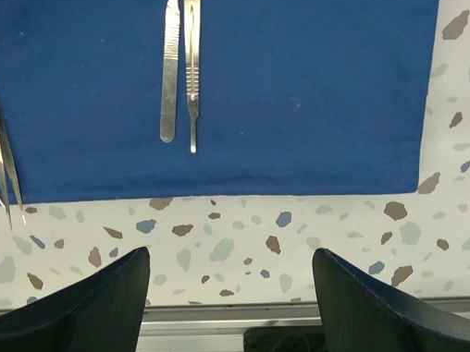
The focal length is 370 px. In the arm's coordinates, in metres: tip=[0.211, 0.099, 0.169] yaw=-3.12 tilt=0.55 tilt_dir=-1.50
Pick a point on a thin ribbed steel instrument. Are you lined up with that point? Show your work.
Thin ribbed steel instrument: at (172, 11)
Where the gripper would land: (238, 176)
Gap right in the image ≈ -0.045 m
Gap up in the image ≈ 0.117 m
Image right, in the arm's axes = (cos(yaw), sin(yaw)) = (cos(-3.12), sin(-3.12)) = (-1.000, -0.022)
Image up, in the arm's axes = (-sin(yaw), cos(yaw)) = (0.022, -1.000)
Move = gap right × image right + gap up × image up = -0.045 × (-1.000, -0.022) + 0.117 × (0.022, -1.000) = (0.048, -0.116) m
Goal = tip + move = (0.211, 0.099) + (0.048, -0.116) = (0.259, -0.017) m
Length of the move = √(0.048² + (-0.116)²) = 0.126 m
Lined up (within 0.02 m)? 0.126 ≥ 0.02, so no
